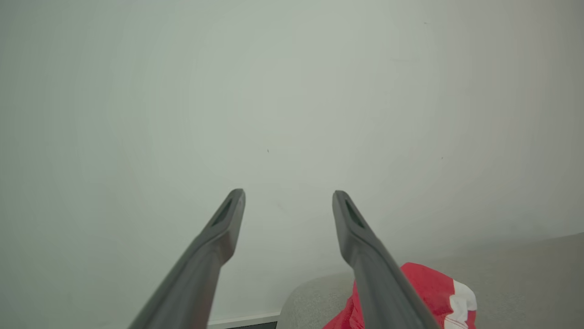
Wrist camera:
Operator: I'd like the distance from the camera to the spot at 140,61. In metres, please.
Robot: 0.540 m
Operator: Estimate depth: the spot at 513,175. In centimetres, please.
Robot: 74.6 cm
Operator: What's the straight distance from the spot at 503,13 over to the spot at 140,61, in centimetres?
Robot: 104.1 cm
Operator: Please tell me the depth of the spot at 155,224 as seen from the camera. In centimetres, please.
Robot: 62.3 cm
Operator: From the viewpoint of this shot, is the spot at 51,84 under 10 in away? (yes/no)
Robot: no
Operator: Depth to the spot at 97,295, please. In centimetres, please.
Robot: 63.8 cm
